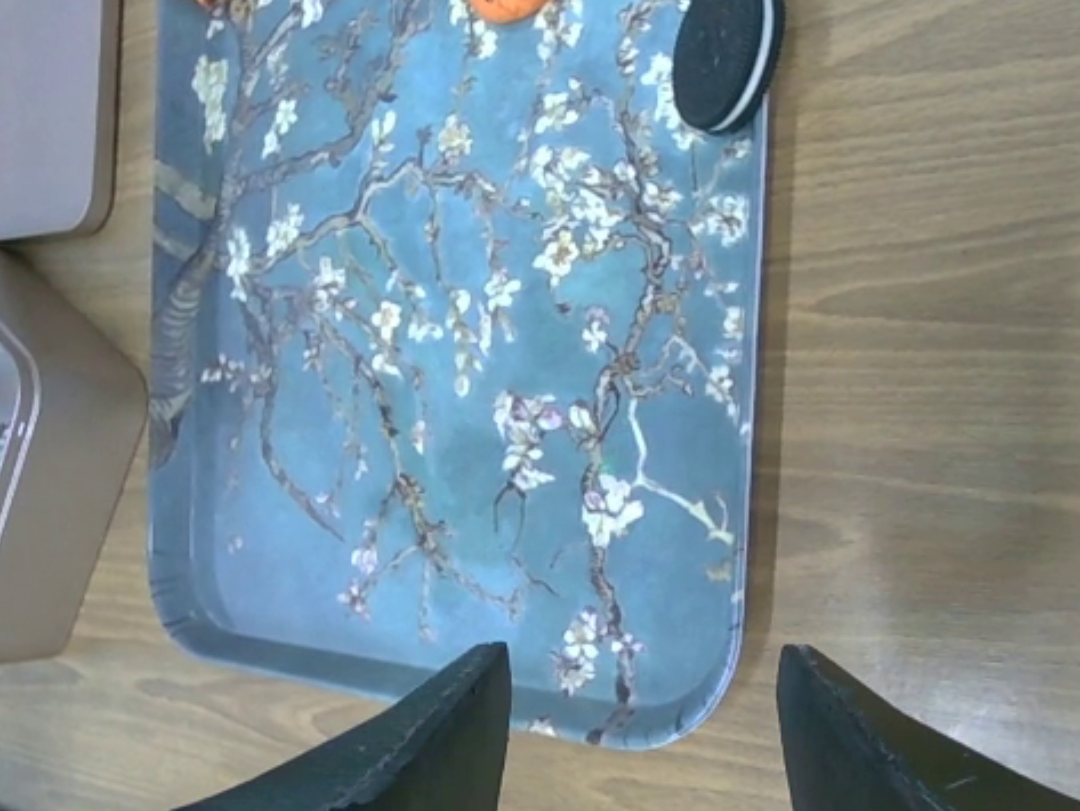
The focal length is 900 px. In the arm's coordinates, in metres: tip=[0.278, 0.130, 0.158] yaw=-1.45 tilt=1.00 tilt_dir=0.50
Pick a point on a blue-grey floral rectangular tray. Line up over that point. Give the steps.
Blue-grey floral rectangular tray: pixel (460, 263)
Going straight down, the gripper lands at: (877, 595)
Offset right in the picture ~ -0.154 m
Offset up in the picture ~ 0.123 m
Picture right, in the arm's axes = (cos(yaw), sin(yaw)) = (cos(-1.45), sin(-1.45)) = (0.121, -0.993)
Picture up, in the arm's axes = (-sin(yaw), cos(yaw)) = (0.993, 0.121)
Move = offset right * picture right + offset up * picture up = -0.154 * (0.121, -0.993) + 0.123 * (0.993, 0.121) = (0.104, 0.168) m
New position = tip + move = (0.278, 0.130) + (0.104, 0.168) = (0.382, 0.298) m
Distance to move = sqrt(0.104**2 + 0.168**2) = 0.198 m
Already lined up (within 0.02 m)? 0.198 >= 0.02, so no
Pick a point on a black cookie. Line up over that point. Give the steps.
Black cookie: pixel (729, 39)
Going straight down, the gripper lands at: (877, 595)
Offset right in the picture ~ -0.031 m
Offset up in the picture ~ 0.164 m
Picture right, in the arm's axes = (cos(yaw), sin(yaw)) = (cos(-1.45), sin(-1.45)) = (0.121, -0.993)
Picture up, in the arm's axes = (-sin(yaw), cos(yaw)) = (0.993, 0.121)
Move = offset right * picture right + offset up * picture up = -0.031 * (0.121, -0.993) + 0.164 * (0.993, 0.121) = (0.159, 0.051) m
New position = tip + move = (0.278, 0.130) + (0.159, 0.051) = (0.437, 0.181) m
Distance to move = sqrt(0.159**2 + 0.051**2) = 0.167 m
Already lined up (within 0.02 m)? 0.167 >= 0.02, so no
